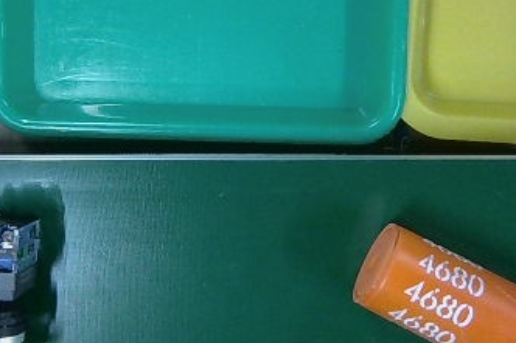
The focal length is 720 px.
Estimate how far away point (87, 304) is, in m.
0.402
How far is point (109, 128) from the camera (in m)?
0.436
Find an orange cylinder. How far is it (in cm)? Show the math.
Location: (446, 298)
Edge pixels: (426, 338), (465, 259)
Size in pixels = √((465 − 426)² + (338 − 259)²) = 88 px
Real size ≈ 4.6 cm
Distance from the camera = focal length × real size ÷ size in pixels = 720 × 4.6 ÷ 88 = 37.6 cm
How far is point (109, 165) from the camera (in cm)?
39.5
